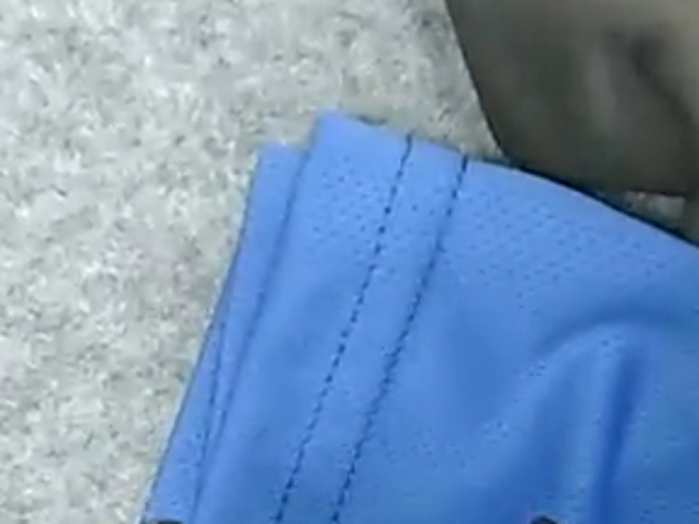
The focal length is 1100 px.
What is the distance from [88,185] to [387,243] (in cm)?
4.1

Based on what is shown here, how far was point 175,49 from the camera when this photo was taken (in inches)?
5.58

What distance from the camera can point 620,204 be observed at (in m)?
0.140

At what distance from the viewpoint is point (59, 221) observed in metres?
0.142

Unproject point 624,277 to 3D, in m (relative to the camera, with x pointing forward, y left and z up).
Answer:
(0.134, -0.032, -0.002)

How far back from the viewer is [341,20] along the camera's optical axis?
0.474 ft

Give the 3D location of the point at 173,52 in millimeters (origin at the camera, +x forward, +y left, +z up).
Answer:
(142, 22, 27)

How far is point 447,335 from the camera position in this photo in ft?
0.436

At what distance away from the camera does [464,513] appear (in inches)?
5.31

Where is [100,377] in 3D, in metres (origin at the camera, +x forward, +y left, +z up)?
(0.145, 0.033, -0.015)

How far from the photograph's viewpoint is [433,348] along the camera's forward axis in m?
0.133

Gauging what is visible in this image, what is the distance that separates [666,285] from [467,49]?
1.45 inches

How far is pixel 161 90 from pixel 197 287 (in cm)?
2.6

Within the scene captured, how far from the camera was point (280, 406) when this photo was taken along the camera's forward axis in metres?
0.133

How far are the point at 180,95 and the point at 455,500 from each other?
62 millimetres

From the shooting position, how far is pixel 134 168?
142 mm
